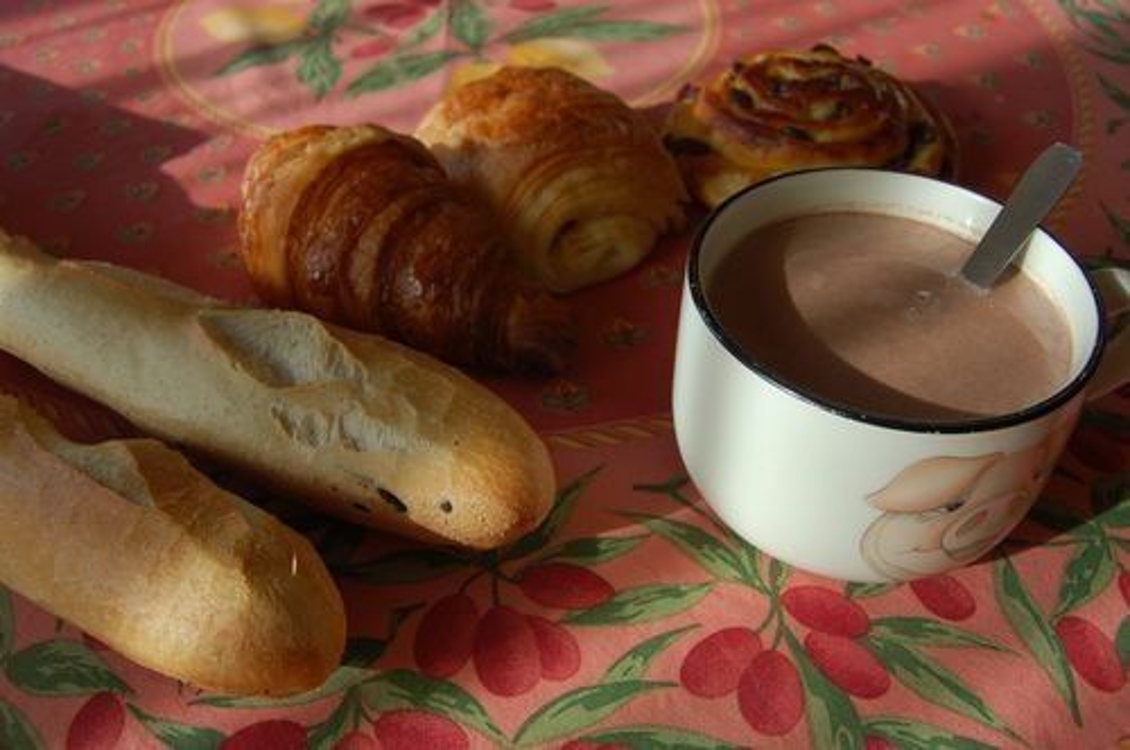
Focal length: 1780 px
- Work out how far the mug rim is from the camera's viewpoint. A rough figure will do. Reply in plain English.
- Looking through the camera, the mug rim is about 422 mm away.
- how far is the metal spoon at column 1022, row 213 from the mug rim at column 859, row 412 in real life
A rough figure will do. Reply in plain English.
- The mug rim at column 859, row 412 and the metal spoon at column 1022, row 213 sit about 89 mm from each other.
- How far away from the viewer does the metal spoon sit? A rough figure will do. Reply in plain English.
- The image puts the metal spoon at a depth of 473 mm.
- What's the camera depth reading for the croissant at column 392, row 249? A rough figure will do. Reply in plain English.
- The range from the camera to the croissant at column 392, row 249 is 532 mm.
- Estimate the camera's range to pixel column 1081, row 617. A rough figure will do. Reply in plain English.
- Pixel column 1081, row 617 sits 478 mm from the camera.
